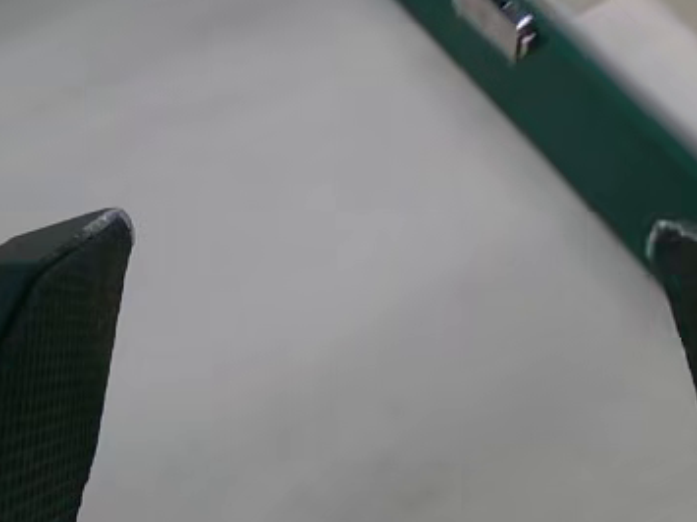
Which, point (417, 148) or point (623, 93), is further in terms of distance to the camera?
point (417, 148)

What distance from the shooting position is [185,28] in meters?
0.310

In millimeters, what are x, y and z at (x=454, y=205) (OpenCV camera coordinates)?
(36, -19, 261)

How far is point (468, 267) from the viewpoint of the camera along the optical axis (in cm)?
25.0

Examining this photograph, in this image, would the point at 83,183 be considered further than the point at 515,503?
Yes

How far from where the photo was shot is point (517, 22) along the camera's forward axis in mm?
223

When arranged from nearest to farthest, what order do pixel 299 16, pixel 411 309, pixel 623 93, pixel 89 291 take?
pixel 89 291, pixel 623 93, pixel 411 309, pixel 299 16

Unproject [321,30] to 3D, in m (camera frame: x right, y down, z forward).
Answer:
(-0.011, -0.093, 0.302)

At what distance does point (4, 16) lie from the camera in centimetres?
32.4

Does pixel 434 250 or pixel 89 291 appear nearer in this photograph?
pixel 89 291

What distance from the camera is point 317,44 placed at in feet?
0.982

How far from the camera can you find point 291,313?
0.814 feet

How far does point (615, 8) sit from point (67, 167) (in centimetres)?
21.6

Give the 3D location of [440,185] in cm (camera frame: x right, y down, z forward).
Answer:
(3.2, -2.6, 26.4)

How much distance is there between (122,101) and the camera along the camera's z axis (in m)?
0.295

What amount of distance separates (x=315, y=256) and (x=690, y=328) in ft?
0.546

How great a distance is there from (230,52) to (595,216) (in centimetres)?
15.4

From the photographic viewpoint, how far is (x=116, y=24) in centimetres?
31.5

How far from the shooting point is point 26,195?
0.915 ft

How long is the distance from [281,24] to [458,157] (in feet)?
0.318

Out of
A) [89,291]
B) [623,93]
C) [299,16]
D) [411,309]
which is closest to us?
[89,291]

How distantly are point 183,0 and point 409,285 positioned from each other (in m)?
0.164

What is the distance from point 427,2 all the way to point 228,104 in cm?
8.5
